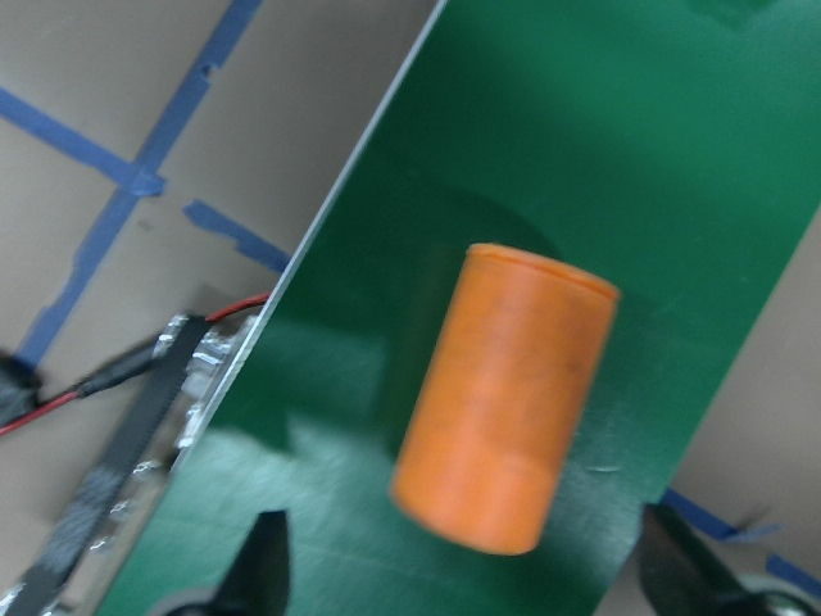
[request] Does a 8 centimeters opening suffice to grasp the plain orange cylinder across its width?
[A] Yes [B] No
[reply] [A]
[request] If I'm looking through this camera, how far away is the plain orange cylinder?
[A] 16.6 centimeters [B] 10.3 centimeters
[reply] [A]
